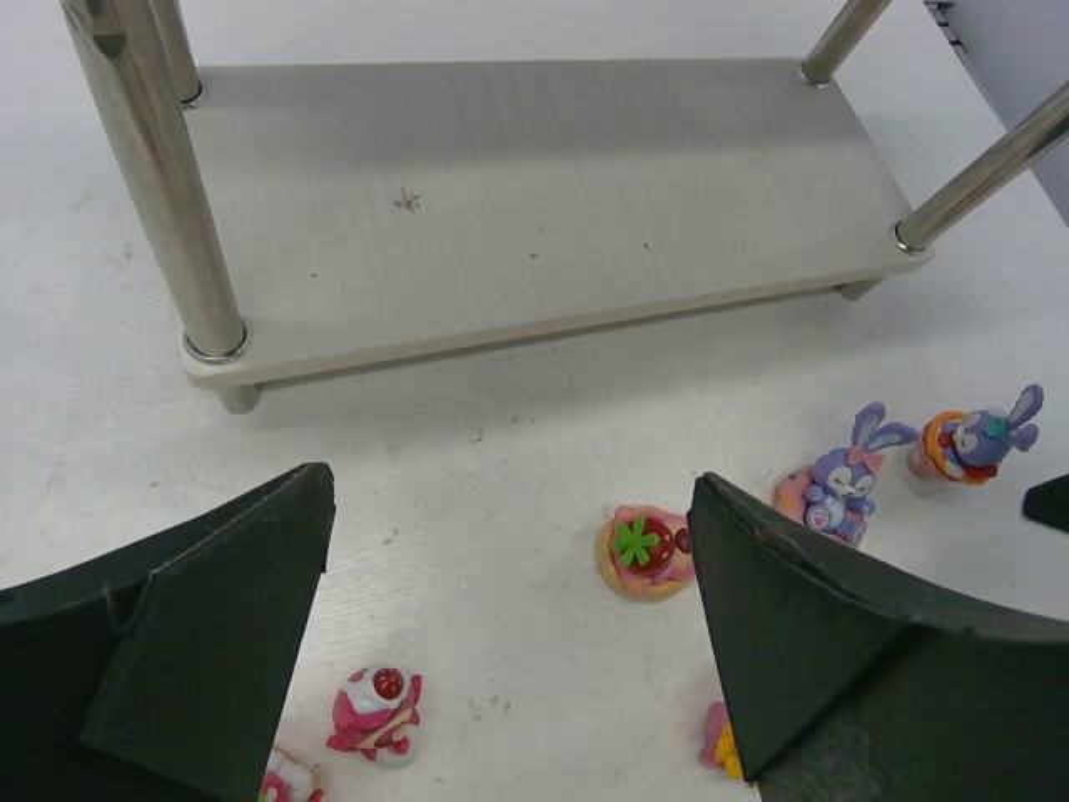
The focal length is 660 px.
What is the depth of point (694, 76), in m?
0.480
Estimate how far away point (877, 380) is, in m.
0.496
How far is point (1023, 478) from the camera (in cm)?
49.3
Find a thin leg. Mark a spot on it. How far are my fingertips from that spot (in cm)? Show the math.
Where the fingertips would meet: at (508, 484), depth ≈ 14.9 cm
Thin leg: at (117, 37), depth ≈ 16.1 cm
Ahead = object depth - fingertip depth = 16.1 - 14.9 = 1.2 cm
Right of the fingertips ≈ -9.8 cm
Down from the fingertips ≈ -10.9 cm
Total distance = √(ahead² + right² + down²) = √(1.2² + (-9.8)² + (-10.9)²) = 14.7 cm
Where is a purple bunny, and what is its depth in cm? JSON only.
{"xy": [844, 475], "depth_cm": 39.8}
